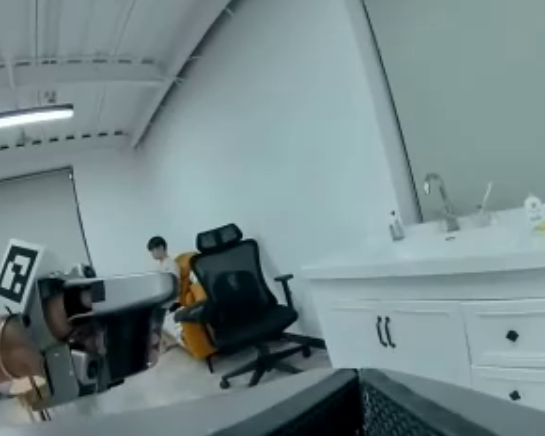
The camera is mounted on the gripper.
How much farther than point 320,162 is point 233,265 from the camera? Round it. 2 ft.
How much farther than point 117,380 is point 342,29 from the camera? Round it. 4 ft.
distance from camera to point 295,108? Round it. 6 ft.
